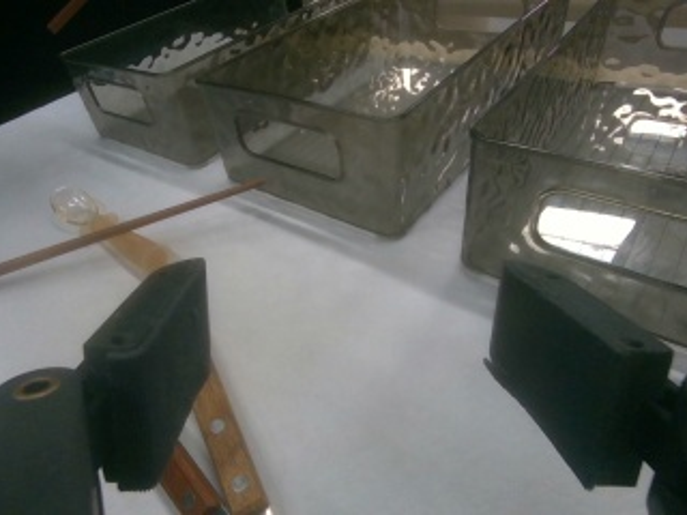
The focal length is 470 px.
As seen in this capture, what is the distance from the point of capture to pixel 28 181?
1.235 ft

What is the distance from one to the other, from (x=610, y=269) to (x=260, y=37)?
30.0 cm

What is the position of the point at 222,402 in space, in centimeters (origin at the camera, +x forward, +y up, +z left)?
(19.2, -6.1, 5.1)

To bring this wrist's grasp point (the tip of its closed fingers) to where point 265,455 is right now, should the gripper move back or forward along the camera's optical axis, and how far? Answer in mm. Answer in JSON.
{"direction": "forward", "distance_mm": 73}

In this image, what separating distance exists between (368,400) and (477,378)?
0.157ft

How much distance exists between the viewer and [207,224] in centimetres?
30.7

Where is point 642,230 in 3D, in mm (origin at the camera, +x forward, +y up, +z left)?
(261, 14, -160)

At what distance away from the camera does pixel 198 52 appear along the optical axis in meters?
0.489

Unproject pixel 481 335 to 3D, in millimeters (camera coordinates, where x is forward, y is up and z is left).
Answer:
(221, -36, -64)

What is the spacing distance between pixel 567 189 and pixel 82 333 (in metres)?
0.246

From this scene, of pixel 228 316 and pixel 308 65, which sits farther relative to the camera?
pixel 308 65

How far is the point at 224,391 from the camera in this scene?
7.71 inches

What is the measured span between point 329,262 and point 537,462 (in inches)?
5.54

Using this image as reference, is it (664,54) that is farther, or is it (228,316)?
(664,54)

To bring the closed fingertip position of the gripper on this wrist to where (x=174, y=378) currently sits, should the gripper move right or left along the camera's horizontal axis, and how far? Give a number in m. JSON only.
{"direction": "left", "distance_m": 0.029}

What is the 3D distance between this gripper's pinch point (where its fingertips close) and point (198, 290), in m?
0.037

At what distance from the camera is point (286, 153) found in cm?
29.9

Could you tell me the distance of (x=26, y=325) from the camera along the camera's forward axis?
251 mm

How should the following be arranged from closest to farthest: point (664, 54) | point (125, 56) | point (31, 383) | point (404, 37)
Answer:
point (31, 383) < point (664, 54) < point (125, 56) < point (404, 37)

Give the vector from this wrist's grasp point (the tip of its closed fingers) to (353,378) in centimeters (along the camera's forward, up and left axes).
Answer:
(9.7, -4.8, -0.4)

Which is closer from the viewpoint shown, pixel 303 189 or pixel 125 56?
pixel 303 189

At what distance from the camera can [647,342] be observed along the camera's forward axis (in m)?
0.070

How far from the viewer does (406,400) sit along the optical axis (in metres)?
0.200

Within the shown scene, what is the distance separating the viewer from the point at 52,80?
1.847 feet

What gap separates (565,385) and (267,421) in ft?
0.475

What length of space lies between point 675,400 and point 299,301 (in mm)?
193

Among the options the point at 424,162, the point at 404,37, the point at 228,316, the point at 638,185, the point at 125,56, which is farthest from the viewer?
the point at 404,37
